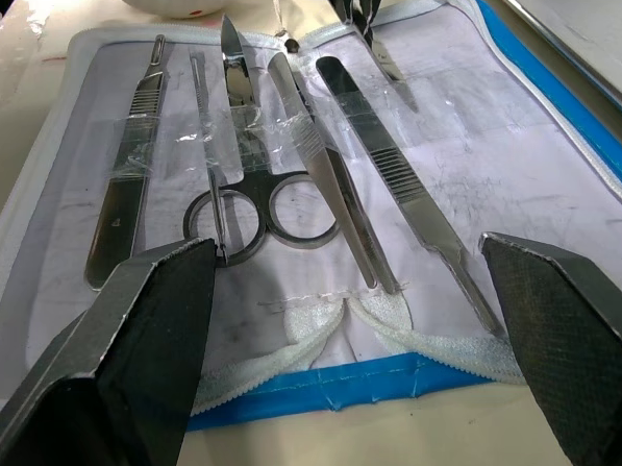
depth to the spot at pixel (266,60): 16 centimeters.
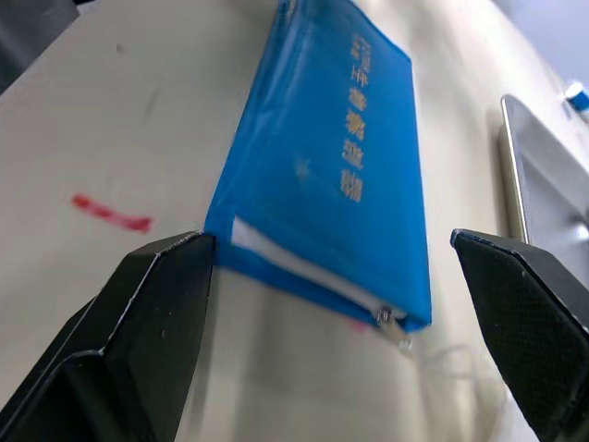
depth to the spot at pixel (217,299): 10 centimeters.
